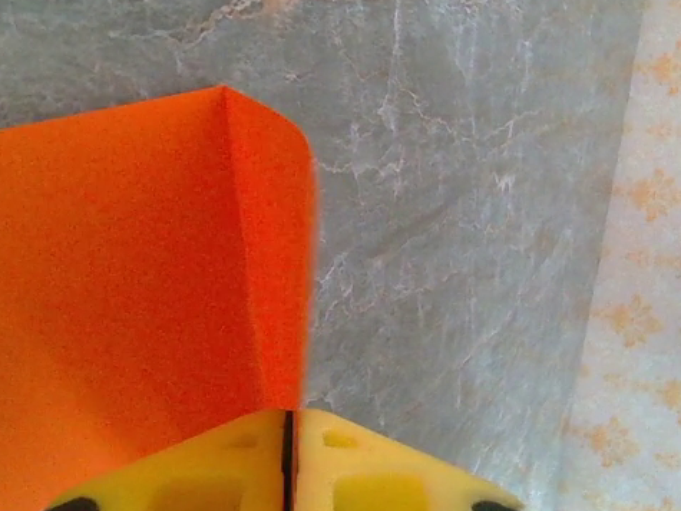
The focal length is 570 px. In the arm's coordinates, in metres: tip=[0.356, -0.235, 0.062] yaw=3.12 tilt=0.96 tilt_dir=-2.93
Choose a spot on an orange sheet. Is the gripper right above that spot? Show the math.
Orange sheet: pixel (75, 292)
Going straight down, the gripper lands at: (131, 369)
Gap right in the picture ≈ -0.010 m
Gap up in the picture ≈ 0.021 m
Picture right, in the arm's axes = (cos(yaw), sin(yaw)) = (cos(3.12), sin(3.12)) = (-1.000, 0.022)
Picture up, in the arm's axes = (-sin(yaw), cos(yaw)) = (-0.022, -1.000)
Move = gap right × picture right + gap up × picture up = -0.010 × (-1.000, 0.022) + 0.021 × (-0.022, -1.000) = (0.010, -0.021) m
Goal = tip + move = (0.356, -0.235) + (0.010, -0.021) = (0.366, -0.256) m
Distance to move = √(0.010² + (-0.021)²) = 0.023 m
Lined up (within 0.02 m)? 0.023 ≥ 0.02, so no
